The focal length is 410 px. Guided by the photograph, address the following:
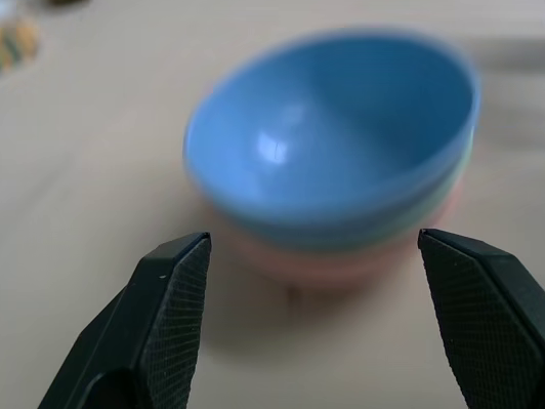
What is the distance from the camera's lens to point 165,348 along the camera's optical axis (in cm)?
6.6

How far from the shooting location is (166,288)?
7.0cm

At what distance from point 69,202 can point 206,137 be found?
156 millimetres

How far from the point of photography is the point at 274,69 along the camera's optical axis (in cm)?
24.5

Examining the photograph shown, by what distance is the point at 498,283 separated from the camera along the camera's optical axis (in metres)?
0.069

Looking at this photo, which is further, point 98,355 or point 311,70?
point 311,70

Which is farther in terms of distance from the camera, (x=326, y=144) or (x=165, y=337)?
(x=326, y=144)

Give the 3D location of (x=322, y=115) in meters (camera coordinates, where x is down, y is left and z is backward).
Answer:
(-0.055, -0.031, -0.252)

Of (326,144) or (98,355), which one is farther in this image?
(326,144)

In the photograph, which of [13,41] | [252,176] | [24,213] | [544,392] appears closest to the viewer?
[544,392]

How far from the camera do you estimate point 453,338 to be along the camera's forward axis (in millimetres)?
85

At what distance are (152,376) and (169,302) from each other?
0.041ft

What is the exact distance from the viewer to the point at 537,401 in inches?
2.31

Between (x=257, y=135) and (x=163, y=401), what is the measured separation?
192 mm

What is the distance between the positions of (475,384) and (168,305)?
0.058 meters

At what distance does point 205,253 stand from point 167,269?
23 millimetres

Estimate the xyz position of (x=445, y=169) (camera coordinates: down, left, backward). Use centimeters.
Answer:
(-1.4, -7.0, -16.3)

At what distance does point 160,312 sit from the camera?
0.065 m

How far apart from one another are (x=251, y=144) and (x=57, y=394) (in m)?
0.194

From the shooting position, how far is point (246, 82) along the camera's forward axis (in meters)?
0.241

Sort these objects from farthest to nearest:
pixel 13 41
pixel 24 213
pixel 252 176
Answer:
pixel 13 41 → pixel 24 213 → pixel 252 176

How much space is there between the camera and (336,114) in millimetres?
250

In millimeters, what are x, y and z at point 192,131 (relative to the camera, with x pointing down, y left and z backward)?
(-37, 40, -206)
